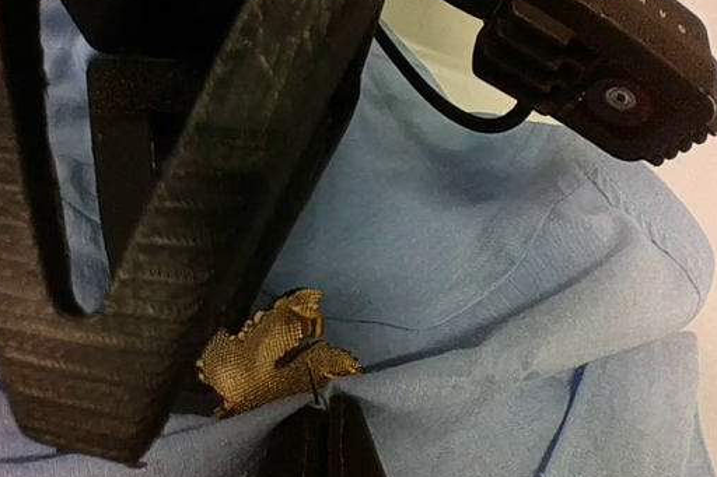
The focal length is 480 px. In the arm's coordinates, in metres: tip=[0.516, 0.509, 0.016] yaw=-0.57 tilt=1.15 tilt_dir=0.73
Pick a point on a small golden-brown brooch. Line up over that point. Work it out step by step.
Small golden-brown brooch: at (275, 353)
Where the gripper would land: (314, 426)
Offset right in the picture ≈ -0.008 m
Offset up in the picture ≈ 0.016 m
Picture right, in the arm's axes = (cos(yaw), sin(yaw)) = (cos(-0.57), sin(-0.57)) = (0.842, -0.540)
Picture up, in the arm's axes = (-sin(yaw), cos(yaw)) = (0.540, 0.842)
Move = offset right × picture right + offset up × picture up = -0.008 × (0.842, -0.540) + 0.016 × (0.540, 0.842) = (0.002, 0.018) m
Goal = tip + move = (0.516, 0.509) + (0.002, 0.018) = (0.518, 0.527) m
Length of the move = √(0.002² + 0.018²) = 0.018 m
Already lined up (within 0.02 m)? 0.018 < 0.02, so yes
